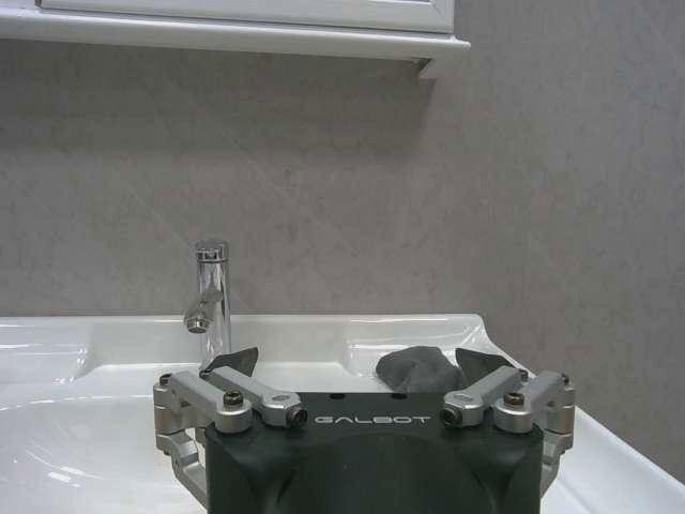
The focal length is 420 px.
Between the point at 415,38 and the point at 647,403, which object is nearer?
the point at 415,38

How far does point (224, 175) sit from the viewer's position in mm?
588

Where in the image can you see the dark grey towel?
(420, 367)

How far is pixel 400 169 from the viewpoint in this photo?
609 millimetres

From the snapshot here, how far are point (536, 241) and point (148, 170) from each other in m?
0.584

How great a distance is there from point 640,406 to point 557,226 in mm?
351

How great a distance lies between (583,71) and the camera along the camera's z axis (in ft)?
2.010

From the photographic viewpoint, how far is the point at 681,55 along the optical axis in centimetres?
62.2

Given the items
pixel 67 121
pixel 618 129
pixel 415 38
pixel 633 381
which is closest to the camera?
pixel 415 38

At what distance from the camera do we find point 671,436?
712 millimetres

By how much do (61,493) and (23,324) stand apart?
265 millimetres

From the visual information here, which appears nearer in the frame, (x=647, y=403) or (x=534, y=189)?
(x=534, y=189)

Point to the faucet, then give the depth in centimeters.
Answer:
(211, 295), 50.5 centimeters

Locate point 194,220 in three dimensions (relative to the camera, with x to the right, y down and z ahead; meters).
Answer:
(-0.204, -0.057, 0.593)

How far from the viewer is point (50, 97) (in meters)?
0.554

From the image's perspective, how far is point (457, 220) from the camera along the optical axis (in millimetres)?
627

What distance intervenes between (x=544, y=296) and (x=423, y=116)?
339 millimetres

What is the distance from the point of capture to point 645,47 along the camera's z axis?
0.616m

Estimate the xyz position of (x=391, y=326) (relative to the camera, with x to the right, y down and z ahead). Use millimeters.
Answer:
(79, 98, 616)
